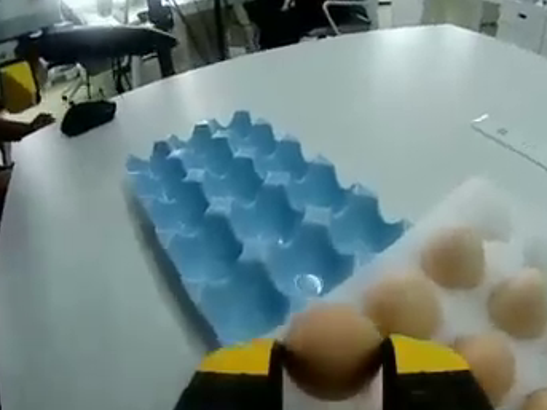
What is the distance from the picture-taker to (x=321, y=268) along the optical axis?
209 millimetres

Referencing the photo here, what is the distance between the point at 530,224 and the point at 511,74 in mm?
506

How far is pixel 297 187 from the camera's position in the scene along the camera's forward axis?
0.26m

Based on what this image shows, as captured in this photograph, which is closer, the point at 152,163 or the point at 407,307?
the point at 407,307

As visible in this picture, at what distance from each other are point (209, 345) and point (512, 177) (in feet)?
1.05

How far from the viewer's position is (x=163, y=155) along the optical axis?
1.049 ft

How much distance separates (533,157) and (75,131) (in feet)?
2.07

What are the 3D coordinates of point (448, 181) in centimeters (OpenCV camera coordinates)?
(16.7, -2.2, 28.9)

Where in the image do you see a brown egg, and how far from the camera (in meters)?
[332, 348], 0.106 meters

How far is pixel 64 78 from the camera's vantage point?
333.9 cm

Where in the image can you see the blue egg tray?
[249, 228]

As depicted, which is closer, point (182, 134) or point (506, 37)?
point (182, 134)

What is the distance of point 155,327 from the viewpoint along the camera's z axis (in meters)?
0.21

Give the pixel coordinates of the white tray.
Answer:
[539, 262]

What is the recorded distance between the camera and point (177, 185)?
281mm

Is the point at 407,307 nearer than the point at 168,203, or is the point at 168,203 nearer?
the point at 407,307

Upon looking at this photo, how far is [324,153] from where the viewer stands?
0.34 metres

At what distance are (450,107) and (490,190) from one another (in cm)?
23.0

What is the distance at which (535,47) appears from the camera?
170.1 cm

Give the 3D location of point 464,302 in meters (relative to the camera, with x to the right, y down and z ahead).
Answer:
(0.106, 0.058, 0.162)
